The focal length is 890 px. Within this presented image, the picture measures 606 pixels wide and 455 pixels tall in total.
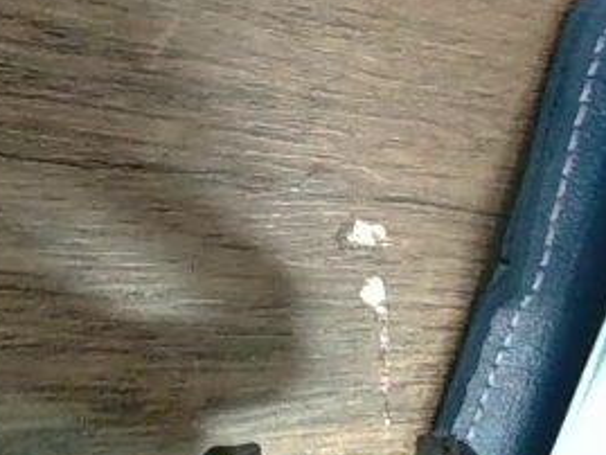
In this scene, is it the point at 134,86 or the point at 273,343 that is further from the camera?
the point at 273,343

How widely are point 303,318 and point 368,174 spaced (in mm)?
18

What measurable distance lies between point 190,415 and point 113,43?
4.3 centimetres

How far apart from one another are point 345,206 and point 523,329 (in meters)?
0.032

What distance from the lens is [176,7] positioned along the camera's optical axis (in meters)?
0.078

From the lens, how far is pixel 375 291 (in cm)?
10.4

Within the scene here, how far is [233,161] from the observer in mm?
88

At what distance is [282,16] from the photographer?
0.274ft

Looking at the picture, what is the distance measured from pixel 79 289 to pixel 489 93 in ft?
0.164

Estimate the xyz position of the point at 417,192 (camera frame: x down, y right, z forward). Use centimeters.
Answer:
(-0.4, 1.3, 10.1)

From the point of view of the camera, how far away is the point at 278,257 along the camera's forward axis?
9.6 cm

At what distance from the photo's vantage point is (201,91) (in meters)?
0.083

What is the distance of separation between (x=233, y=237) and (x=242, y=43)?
0.020 meters

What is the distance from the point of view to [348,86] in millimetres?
91

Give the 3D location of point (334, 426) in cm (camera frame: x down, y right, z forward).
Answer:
(2.5, 0.4, 11.1)

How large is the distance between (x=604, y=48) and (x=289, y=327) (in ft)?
0.160

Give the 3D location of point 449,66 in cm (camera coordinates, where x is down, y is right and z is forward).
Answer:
(-1.8, 1.6, 9.6)

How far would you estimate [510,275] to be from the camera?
0.358 feet

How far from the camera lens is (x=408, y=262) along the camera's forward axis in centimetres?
10.5
